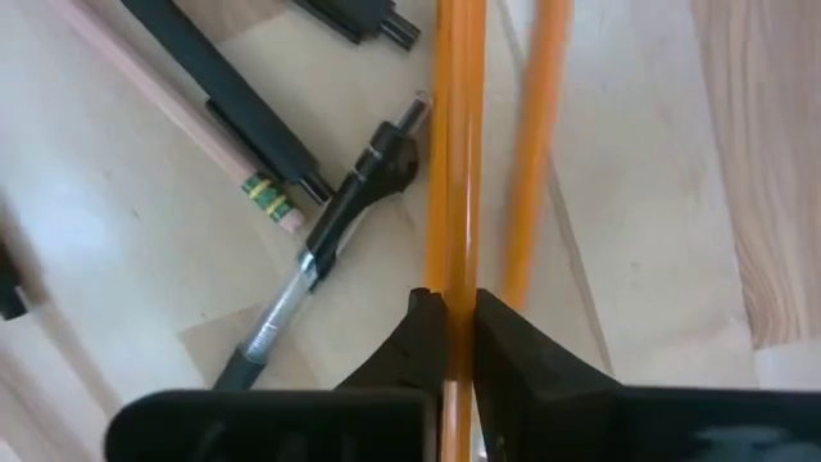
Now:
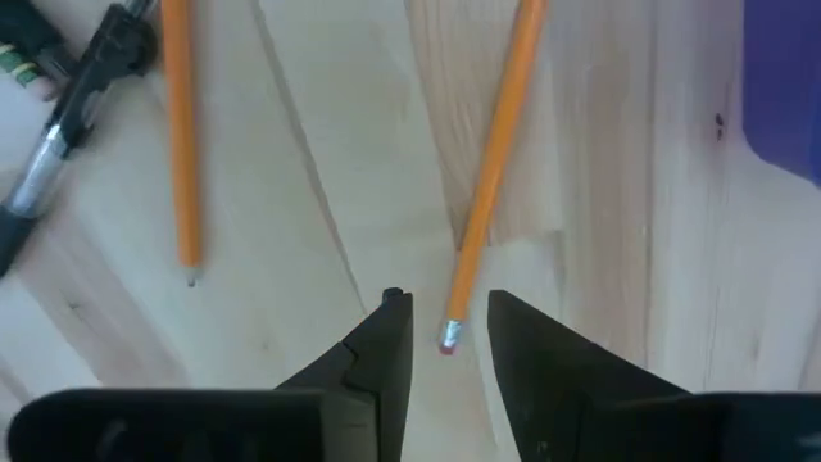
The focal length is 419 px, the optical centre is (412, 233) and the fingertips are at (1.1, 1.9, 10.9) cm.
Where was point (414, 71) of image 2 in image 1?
[711, 142]
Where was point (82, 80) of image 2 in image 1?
[344, 203]
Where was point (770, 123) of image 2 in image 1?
out of view
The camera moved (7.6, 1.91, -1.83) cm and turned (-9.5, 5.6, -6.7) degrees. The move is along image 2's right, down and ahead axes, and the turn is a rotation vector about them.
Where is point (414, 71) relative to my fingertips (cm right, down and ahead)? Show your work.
Match in image 1: (711, 142)
Lens distortion: small
Without the rotation = (711, 142) rotated by (9.5, -5.6, 6.7) degrees = (676, 108)
Disparity in x = 676 - 414 = 262 px
Pixels from centre = 676 - 412 = 264 px
Depth = (focal length * move right - pixels from centre * move ahead) / disparity = (419 * 7.6 - 264 * (-1.83)) / 262 = (3184.4 - (-483.12)) / 262 = 3667.52 / 262 = 14.0 cm
Right of the camera = (x - centre x) * depth / focal length = (414 - 412) * 14.0 / 419 = 0.1 cm
Down from the camera = (y - centre y) * depth / focal length = (71 - 233) * 14.0 / 419 = -5.4 cm
Offset = (right, down, depth) - fingertips = (0.1, -5.4, 14.0) - (1.1, 1.9, 10.9) = (-1.0, -7.3, 3.1) cm
Between the fingers? no
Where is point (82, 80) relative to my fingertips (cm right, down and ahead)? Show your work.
Match in image 1: (344, 203)
Lens distortion: small
Without the rotation = (344, 203) rotated by (9.5, -5.6, 6.7) degrees = (307, 120)
Disparity in x = 307 - 82 = 225 px
Pixels from centre = 307 - 412 = -105 px
Depth = (focal length * move right - pixels from centre * move ahead) / disparity = (419 * 7.6 - (-105) * (-1.83)) / 225 = (3184.4 - 192.15) / 225 = 2992.25 / 225 = 13.3 cm
Right of the camera = (x - centre x) * depth / focal length = (82 - 412) * 13.3 / 419 = -10.5 cm
Down from the camera = (y - centre y) * depth / focal length = (80 - 233) * 13.3 / 419 = -4.9 cm
Offset = (right, down, depth) - fingertips = (-10.5, -4.9, 13.3) - (1.1, 1.9, 10.9) = (-11.6, -6.8, 2.4) cm
Between the fingers? no
